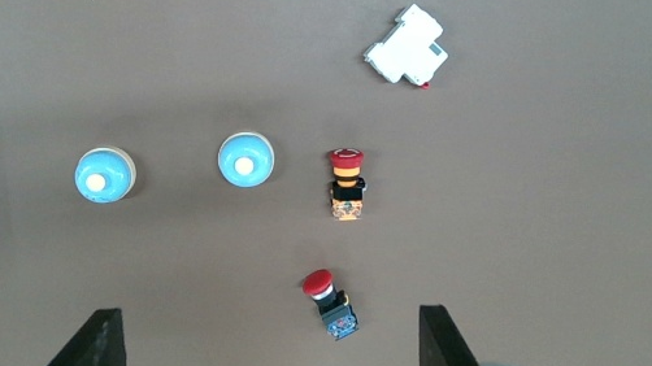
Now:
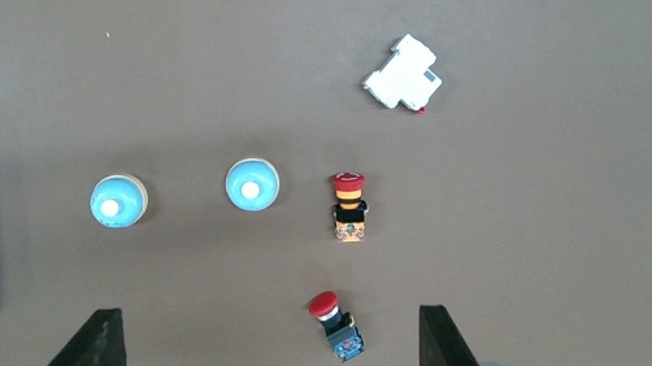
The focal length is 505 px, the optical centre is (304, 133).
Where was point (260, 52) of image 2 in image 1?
[256, 19]
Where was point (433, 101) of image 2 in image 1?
[437, 76]
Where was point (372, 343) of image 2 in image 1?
[366, 321]
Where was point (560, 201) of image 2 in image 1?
[563, 182]
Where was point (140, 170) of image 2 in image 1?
[128, 143]
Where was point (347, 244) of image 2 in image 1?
[343, 222]
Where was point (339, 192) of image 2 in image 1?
[337, 169]
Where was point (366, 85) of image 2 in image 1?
[368, 57]
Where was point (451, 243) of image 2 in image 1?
[450, 222]
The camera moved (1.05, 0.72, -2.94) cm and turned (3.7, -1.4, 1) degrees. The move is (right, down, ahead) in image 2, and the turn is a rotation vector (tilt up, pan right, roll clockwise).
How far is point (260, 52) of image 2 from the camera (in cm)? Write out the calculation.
Same point in image 1: (256, 19)
Lens distortion: small
Without the rotation = (256, 19) rotated by (-3.7, 1.4, -1) degrees = (267, 54)
Parallax in x = 267 − 260 = 7 px, too small to triangulate
Depth by eye ≈ 59.5 cm
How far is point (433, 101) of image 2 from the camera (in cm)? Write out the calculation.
Same point in image 1: (437, 76)
Lens distortion: small
Without the rotation = (437, 76) rotated by (-3.7, 1.4, -1) degrees = (449, 106)
Parallax in x = 449 − 433 = 16 px
Pixels from centre = 449 − 304 = 145 px
Depth = (focal length × move right − pixels from centre × move ahead) / parallax = (505 × 1.05 − 145 × (-2.94)) / 16 = (530.25 − (-426.3)) / 16 = 956.55 / 16 = 59.8 cm
